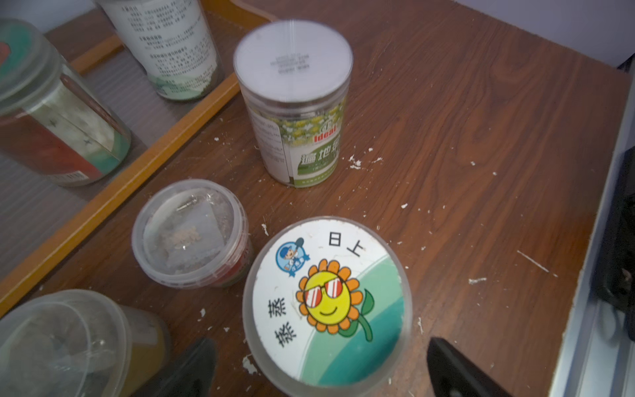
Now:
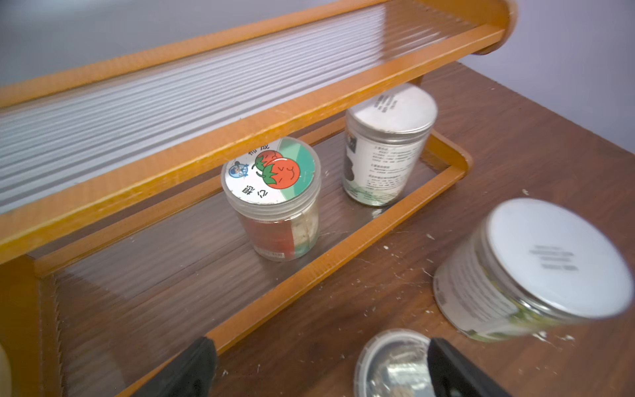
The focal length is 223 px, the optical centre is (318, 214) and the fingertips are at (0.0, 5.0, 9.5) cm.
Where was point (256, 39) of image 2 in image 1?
out of view
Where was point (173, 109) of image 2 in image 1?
out of view
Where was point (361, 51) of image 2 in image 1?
out of view
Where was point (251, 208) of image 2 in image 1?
out of view
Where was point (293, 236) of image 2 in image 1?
[64, 141]
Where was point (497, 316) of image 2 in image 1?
[280, 145]
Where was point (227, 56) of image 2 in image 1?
out of view
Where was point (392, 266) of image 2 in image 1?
[224, 154]
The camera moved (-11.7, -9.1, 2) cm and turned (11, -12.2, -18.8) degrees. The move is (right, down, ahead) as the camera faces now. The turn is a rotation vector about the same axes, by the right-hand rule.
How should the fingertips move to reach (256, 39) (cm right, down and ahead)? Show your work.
Same point in image 1: out of view, so can't triangulate
Estimated depth ≈ 20.7 cm
Right of the camera ≈ -5.7 cm
Down from the camera ≈ -15.3 cm
From the fingertips = (right, down, depth) - fingertips = (-5.7, -15.3, 20.7) - (0.0, 5.0, 9.5) = (-5.7, -20.3, 11.2) cm
If I closed now, would that point be between the fingertips? no
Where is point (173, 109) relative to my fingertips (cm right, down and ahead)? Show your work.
Same point in image 1: out of view, so can't triangulate
Estimated depth ≈ 14.9 cm
Right of the camera ≈ -9.7 cm
Down from the camera ≈ -6.7 cm
From the fingertips = (right, down, depth) - fingertips = (-9.7, -6.7, 14.9) - (0.0, 5.0, 9.5) = (-9.7, -11.7, 5.4) cm
If I closed now, would that point be between the fingertips? no
